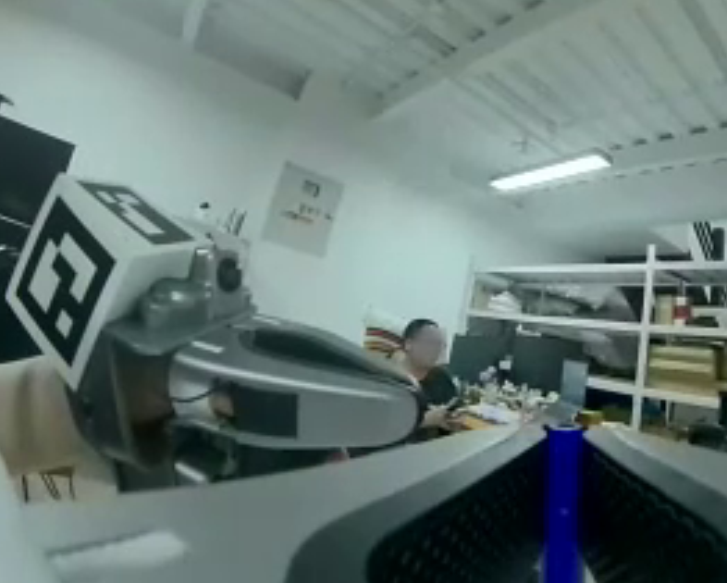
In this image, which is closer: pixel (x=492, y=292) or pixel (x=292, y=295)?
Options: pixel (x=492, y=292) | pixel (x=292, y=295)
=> pixel (x=292, y=295)
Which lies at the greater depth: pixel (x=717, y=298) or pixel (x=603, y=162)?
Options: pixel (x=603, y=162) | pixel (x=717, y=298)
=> pixel (x=717, y=298)
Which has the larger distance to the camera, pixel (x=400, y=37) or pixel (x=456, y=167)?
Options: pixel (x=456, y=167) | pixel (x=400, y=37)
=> pixel (x=456, y=167)
